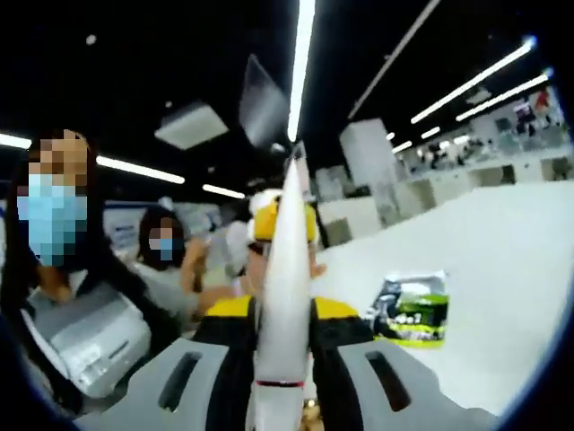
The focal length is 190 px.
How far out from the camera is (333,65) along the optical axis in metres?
2.42

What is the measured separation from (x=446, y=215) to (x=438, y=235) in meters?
0.19

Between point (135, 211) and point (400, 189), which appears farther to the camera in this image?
point (135, 211)

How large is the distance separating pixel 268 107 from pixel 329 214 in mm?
1518

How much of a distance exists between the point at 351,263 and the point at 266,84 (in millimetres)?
760

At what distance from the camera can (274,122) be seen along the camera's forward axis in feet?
2.75

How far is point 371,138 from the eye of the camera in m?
4.13

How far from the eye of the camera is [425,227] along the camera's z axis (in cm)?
46.7

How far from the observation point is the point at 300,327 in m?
0.09

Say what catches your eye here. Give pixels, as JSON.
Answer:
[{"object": "white tube", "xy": [284, 269]}]

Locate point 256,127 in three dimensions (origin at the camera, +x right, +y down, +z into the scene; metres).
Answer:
(-0.161, -0.515, 1.030)

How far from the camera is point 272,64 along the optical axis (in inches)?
81.77

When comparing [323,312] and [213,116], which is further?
[213,116]

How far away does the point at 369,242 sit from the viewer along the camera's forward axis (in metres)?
0.55

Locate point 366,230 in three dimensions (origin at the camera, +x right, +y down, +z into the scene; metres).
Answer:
(0.941, 0.178, 2.041)

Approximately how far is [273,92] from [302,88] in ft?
7.33

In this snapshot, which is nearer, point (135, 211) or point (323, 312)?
point (323, 312)

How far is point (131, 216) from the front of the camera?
3.66 m
